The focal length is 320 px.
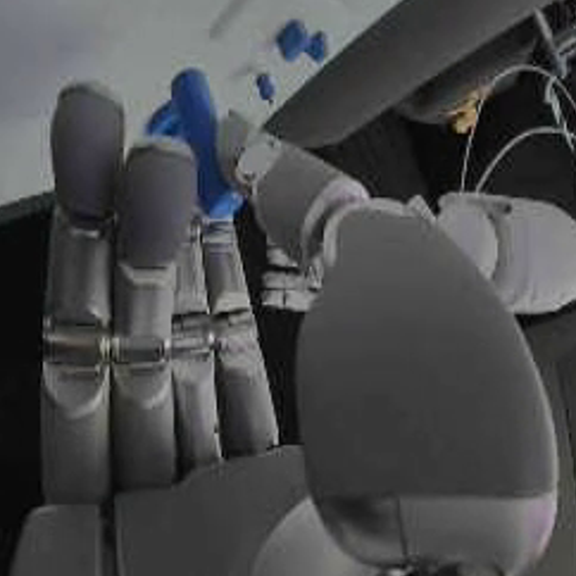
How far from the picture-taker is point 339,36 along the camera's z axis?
0.262 meters

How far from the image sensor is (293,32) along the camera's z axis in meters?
0.200

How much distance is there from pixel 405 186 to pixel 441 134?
0.931 metres

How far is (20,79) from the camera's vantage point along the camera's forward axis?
109 millimetres

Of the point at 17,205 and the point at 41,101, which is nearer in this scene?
the point at 41,101

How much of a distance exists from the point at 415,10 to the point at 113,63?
0.314 metres

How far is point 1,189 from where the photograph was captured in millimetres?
174

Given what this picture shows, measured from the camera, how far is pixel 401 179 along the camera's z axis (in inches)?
83.90

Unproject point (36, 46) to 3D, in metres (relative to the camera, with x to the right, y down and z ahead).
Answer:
(-0.114, -0.087, 0.101)

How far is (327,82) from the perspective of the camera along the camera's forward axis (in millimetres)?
378

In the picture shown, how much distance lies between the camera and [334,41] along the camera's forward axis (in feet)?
0.874

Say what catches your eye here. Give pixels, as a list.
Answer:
- gear (198, 124)

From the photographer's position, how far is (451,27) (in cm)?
36.5

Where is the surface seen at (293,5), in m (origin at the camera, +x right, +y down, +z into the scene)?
(0.005, -0.158, 0.189)

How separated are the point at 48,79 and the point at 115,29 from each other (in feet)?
0.137

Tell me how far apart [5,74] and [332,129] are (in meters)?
0.604
